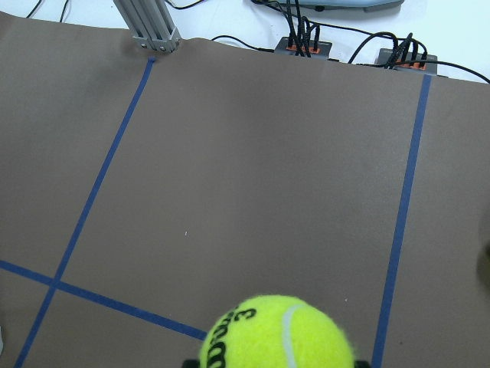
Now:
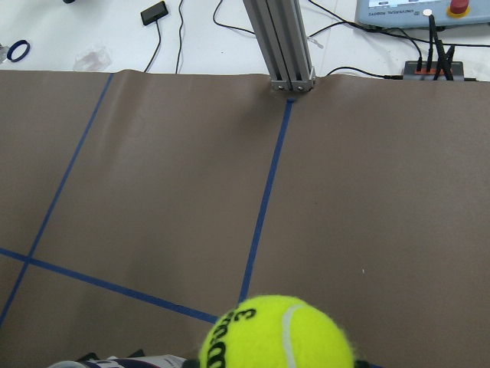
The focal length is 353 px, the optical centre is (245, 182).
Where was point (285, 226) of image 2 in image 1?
[123, 187]
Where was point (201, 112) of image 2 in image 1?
[62, 63]
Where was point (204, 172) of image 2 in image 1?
[53, 127]
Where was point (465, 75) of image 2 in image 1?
[331, 56]
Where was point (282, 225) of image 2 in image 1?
[120, 185]
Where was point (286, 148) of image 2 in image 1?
[139, 108]
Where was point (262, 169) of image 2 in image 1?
[112, 127]
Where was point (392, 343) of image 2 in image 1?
[199, 303]
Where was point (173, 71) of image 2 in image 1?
[57, 20]
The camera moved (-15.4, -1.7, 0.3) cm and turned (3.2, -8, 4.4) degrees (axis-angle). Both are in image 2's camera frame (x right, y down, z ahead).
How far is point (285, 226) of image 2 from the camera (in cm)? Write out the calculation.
Same point in image 1: (123, 187)
Lens distortion: small
Corrected for the turn = (123, 187) rotated by (-3.2, 8, -4.4) degrees = (177, 213)
Shift in x = 177 - 285 = -108 px
Pixels from centre = 177 - 245 = -68 px
Depth = (focal length · move right - pixels from centre · move ahead) / shift = (353 · (-15.4) - (-68) · 0.3) / (-108) = (-5436.2 - (-20.4)) / (-108) = -5415.8 / (-108) = 50.1 cm
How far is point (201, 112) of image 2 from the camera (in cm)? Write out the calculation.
Same point in image 1: (62, 63)
Lens distortion: small
Corrected for the turn = (62, 63) rotated by (-3.2, 8, -4.4) degrees = (116, 102)
Shift in x = 116 - 201 = -85 px
Pixels from centre = 116 - 245 = -129 px
Depth = (focal length · move right - pixels from centre · move ahead) / shift = (353 · (-15.4) - (-129) · 0.3) / (-85) = (-5436.2 - (-38.7)) / (-85) = -5397.5 / (-85) = 63.5 cm
